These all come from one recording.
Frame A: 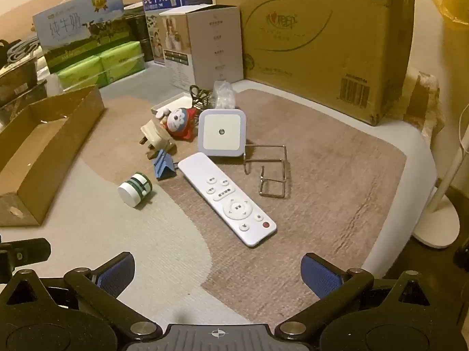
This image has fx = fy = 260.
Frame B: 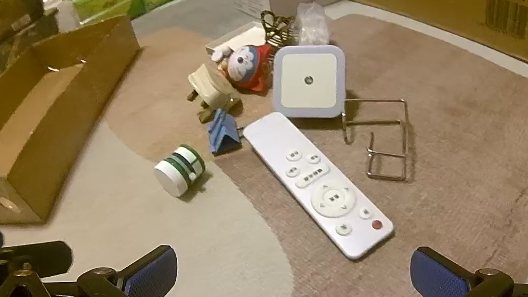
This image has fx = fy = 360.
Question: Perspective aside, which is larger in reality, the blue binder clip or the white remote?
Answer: The white remote.

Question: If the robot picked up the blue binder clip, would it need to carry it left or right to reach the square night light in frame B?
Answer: Right.

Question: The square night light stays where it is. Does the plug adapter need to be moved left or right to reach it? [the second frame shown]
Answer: Right.

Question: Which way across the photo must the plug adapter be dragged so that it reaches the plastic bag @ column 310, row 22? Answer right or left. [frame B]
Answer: Right.

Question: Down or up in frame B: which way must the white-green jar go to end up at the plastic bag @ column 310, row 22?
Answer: Up.

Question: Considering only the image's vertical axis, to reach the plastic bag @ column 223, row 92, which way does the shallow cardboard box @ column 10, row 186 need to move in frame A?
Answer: Up.

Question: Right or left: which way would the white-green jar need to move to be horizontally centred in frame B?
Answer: Right.

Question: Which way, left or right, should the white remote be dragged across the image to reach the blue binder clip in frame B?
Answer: Left.

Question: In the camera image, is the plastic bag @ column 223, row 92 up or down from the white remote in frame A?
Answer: Up.

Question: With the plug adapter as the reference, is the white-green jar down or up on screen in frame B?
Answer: Down.

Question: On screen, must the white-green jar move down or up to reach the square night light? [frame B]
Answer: Up.

